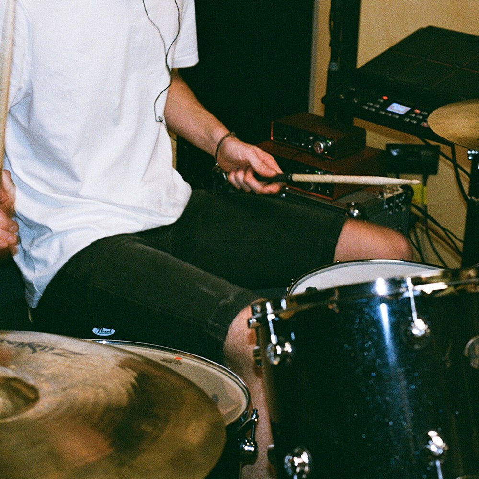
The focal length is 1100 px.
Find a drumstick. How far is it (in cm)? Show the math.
Position in the image: (336, 178)
Endpoints: (255, 176), (420, 181)
Span in the image = √((420 - 255)² + (181 - 176)²) = 165 px
Real span ≈ 33.0 cm
Distance = focal length · real span / span in the image = 1100 · 33.0 / 165 = 220.0 cm
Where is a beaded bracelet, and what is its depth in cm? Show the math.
Position in the image: (221, 142)
Endpoints: (214, 162), (231, 131)
Span in the image = √((231 - 214)² + (162 - 131)²) = 35 px
Real span ≈ 7.4 cm
Distance = focal length · real span / span in the image = 1100 · 7.4 / 35 = 232.6 cm
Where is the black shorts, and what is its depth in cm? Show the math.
Position in the image: (188, 271)
Endpoints: (34, 324), (343, 221)
Span in the image = √((343 - 34)² + (324 - 221)²) = 326 px
Real span ≈ 60.1 cm
Distance = focal length · real span / span in the image = 1100 · 60.1 / 326 = 202.8 cm
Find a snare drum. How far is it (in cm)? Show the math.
Position in the image: (357, 274)
Endpoints: (289, 287), (437, 267)
Span in the image = √((437 - 289)² + (287 - 267)²) = 149 px
Real span ≈ 27.7 cm
Distance = focal length · real span / span in the image = 1100 · 27.7 / 149 = 204.5 cm
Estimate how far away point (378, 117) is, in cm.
265.2
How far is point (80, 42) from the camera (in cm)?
206.1
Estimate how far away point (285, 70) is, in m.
3.28
